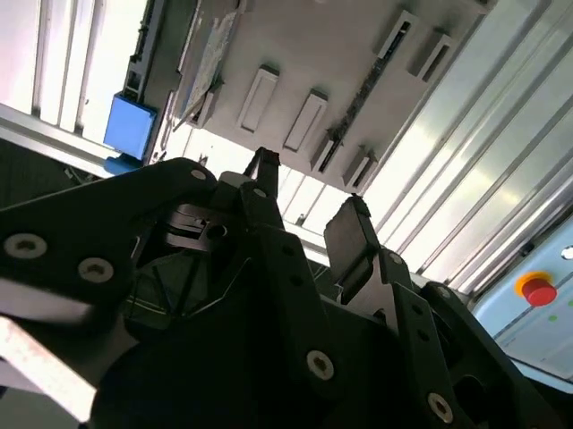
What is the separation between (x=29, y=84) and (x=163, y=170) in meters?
0.314

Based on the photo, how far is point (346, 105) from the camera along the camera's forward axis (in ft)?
1.034

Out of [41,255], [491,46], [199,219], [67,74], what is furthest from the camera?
[67,74]

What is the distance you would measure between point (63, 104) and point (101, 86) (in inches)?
1.76

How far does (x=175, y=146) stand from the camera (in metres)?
0.350

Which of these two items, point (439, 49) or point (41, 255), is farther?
point (439, 49)

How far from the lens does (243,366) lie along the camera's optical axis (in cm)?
6.6

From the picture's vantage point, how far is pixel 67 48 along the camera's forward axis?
304mm

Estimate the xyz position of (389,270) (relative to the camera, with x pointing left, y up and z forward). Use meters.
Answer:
(-0.033, -0.018, 0.113)

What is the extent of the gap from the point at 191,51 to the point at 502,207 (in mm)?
353

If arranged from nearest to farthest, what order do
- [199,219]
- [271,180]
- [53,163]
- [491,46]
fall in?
1. [199,219]
2. [271,180]
3. [491,46]
4. [53,163]

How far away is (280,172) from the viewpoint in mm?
361

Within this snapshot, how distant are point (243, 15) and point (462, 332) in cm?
27.2

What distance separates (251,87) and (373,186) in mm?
157

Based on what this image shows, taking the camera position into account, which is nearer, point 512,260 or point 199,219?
point 199,219

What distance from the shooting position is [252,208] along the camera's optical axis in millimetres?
105

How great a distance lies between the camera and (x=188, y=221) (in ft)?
0.341

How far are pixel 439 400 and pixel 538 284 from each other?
386 millimetres

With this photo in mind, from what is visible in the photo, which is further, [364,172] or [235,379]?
[364,172]

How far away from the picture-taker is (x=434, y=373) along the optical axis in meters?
0.074

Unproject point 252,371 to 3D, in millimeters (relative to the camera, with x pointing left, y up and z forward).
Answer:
(6, -30, 66)

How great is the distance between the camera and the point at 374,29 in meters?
0.282

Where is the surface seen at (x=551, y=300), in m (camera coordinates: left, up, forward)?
(-0.279, -0.092, 0.367)
